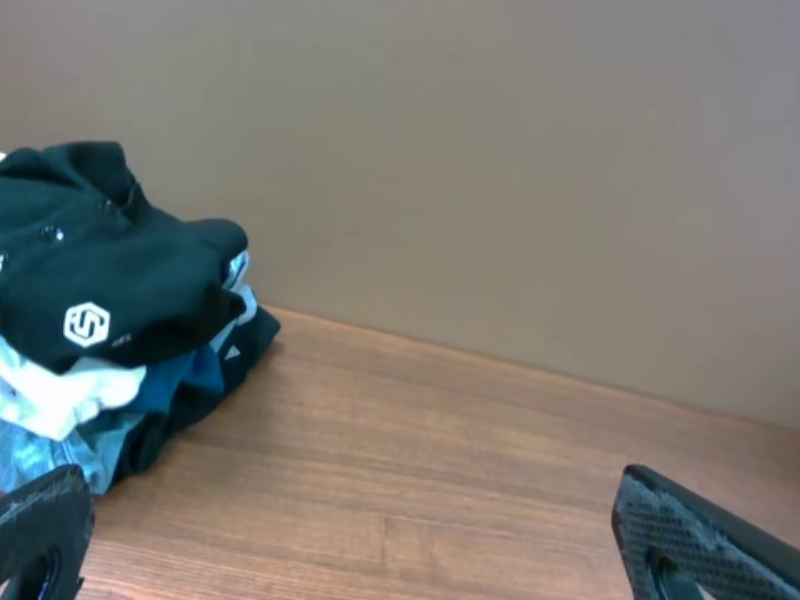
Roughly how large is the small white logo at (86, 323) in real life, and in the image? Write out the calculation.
True size ≈ 2.4 cm
Edge pixels: (86, 302), (86, 345)
Apparent size = 345 − 302 = 43 px
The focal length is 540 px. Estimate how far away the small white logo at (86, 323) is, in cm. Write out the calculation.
Depth = focal length × true size / apparent size = 540 × 2.4 / 43 = 30.1 cm
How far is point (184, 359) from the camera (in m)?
0.38
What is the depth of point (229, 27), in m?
0.50
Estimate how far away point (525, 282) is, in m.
0.62
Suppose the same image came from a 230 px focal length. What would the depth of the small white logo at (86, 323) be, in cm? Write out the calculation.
Depth = focal length × true size / apparent size = 230 × 2.4 / 43 = 12.8 cm
